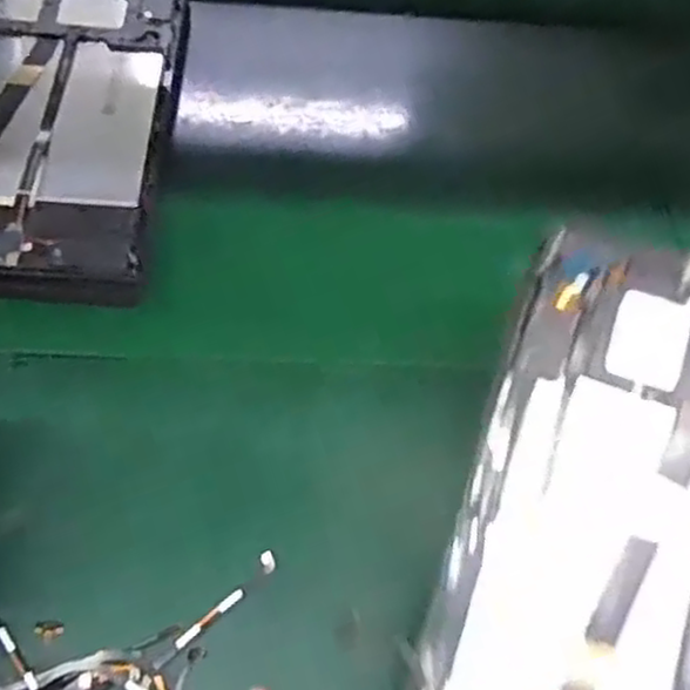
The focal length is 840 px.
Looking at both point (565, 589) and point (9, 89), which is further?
point (9, 89)

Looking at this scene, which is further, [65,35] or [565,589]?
[65,35]

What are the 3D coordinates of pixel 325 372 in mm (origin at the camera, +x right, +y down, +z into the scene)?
(-10, 12, 414)

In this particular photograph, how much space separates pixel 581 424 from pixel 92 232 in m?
0.249

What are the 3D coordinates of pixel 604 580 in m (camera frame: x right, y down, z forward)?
(0.096, 0.086, 0.323)

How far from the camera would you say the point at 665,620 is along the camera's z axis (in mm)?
321

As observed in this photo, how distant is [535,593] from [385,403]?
0.123 metres

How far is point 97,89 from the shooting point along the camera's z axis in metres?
0.480

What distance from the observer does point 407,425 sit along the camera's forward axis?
0.412 meters

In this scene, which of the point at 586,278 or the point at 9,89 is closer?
the point at 586,278

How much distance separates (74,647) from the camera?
0.332 metres

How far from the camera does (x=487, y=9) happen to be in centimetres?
61.8

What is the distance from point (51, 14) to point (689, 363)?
42.5cm

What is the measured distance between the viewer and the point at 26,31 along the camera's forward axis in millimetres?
500

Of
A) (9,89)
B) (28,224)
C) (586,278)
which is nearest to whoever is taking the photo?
(586,278)

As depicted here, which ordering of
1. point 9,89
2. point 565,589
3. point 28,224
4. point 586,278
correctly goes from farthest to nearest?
point 9,89 → point 28,224 → point 586,278 → point 565,589

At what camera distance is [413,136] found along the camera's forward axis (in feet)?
1.734

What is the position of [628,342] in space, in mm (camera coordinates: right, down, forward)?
(117, -3, 355)

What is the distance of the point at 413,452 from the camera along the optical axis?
405 mm

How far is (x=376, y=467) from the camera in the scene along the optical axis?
39.5cm

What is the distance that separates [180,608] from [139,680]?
0.031 meters

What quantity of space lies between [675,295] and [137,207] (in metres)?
0.263

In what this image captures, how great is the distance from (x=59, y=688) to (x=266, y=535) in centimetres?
9.8
